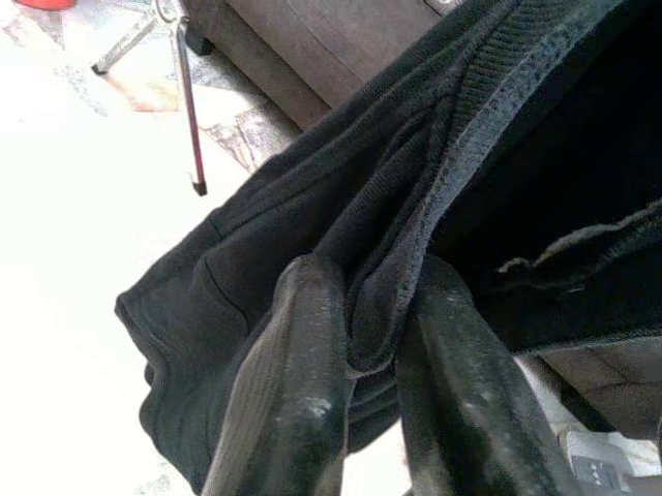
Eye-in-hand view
Pixel (588, 332) lies at roughly 8.5cm from the camera.
In this image, the depth of pixel (217, 98) is roughly 116.5cm.
Relative to the camera, pixel (5, 466) sits at a depth of 58.2cm.
Between pixel (365, 142) and pixel (455, 337), the one that comes first in depth is pixel (455, 337).
Pixel (166, 190) appears at a camera distance of 92.7cm.
In this image, the depth of pixel (96, 126) is roughly 93.3cm.
